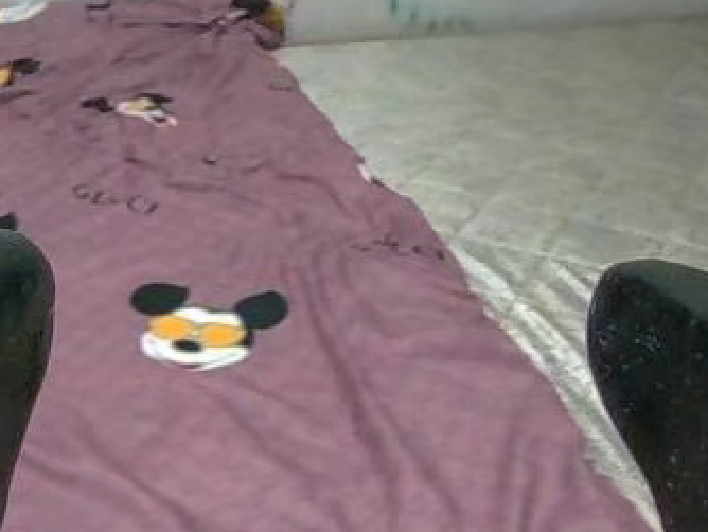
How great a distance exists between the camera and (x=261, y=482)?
1.871 feet

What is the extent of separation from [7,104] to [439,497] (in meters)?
0.773

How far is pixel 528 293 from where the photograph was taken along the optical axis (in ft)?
2.686

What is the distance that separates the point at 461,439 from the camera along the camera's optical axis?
0.610 meters

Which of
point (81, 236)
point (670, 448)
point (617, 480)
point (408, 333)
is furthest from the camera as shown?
point (81, 236)

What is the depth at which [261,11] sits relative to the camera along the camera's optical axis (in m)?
1.324

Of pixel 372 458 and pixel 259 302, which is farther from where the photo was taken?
pixel 259 302

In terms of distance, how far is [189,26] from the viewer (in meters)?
1.281

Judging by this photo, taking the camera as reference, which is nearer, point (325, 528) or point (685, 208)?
point (325, 528)

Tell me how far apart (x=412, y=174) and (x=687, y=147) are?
0.370 m

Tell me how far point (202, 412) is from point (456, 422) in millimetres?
182

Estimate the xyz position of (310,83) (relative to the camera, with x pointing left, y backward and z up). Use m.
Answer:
(0.065, -1.269, 0.270)

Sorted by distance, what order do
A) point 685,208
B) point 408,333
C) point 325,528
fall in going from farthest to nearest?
point 685,208
point 408,333
point 325,528

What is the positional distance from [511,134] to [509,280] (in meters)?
0.358

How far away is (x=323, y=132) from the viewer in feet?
3.489

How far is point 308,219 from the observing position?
2.870ft

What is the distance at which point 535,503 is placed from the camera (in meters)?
0.563

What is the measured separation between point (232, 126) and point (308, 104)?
0.135 m

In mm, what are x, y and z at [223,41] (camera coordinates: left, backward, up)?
(197, -1278, 339)

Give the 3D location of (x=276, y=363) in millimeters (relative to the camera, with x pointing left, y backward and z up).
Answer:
(62, -682, -76)

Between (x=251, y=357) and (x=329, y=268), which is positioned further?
(x=329, y=268)

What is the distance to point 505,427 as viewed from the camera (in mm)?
619

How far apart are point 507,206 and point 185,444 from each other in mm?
500
